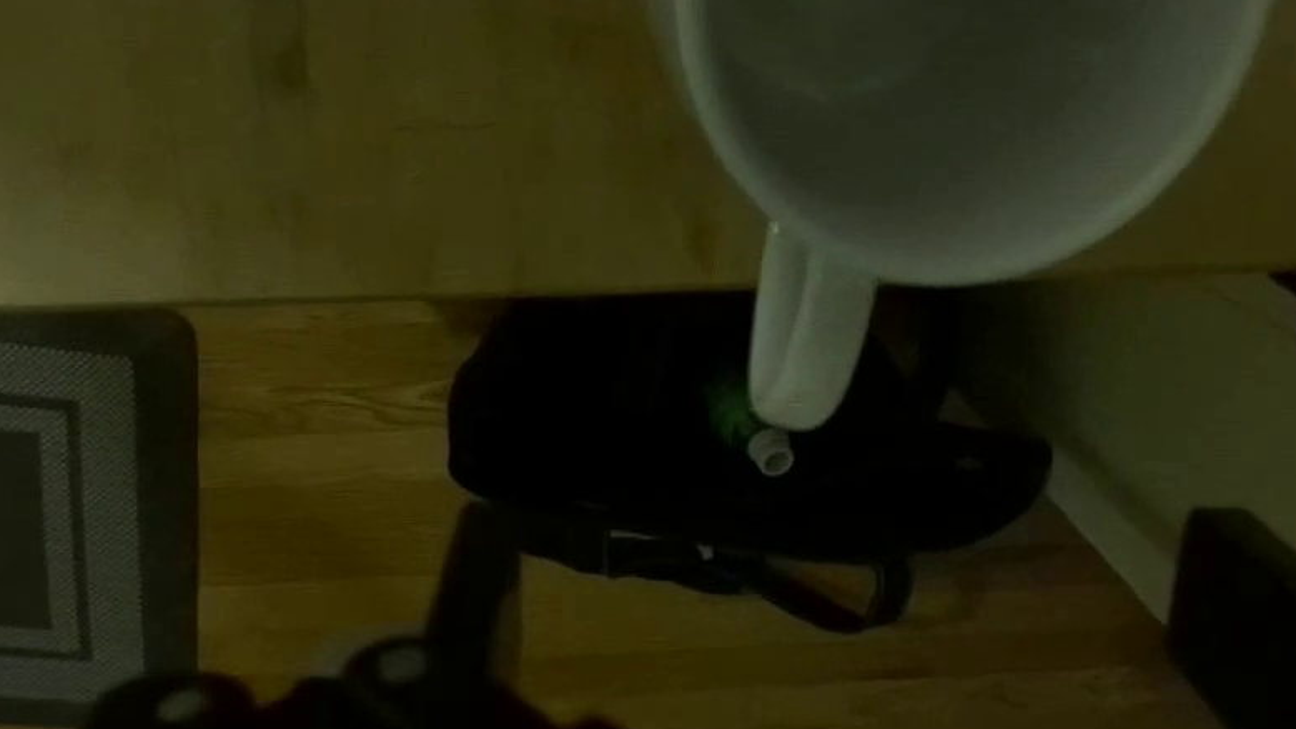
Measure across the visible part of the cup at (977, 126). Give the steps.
True size: about 7.3 cm
Endpoints: (701, 126), (1216, 126)
Apparent size = 1216 - 701 = 515 px
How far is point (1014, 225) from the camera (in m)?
0.181
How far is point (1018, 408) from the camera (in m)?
0.940
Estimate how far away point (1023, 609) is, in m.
1.321
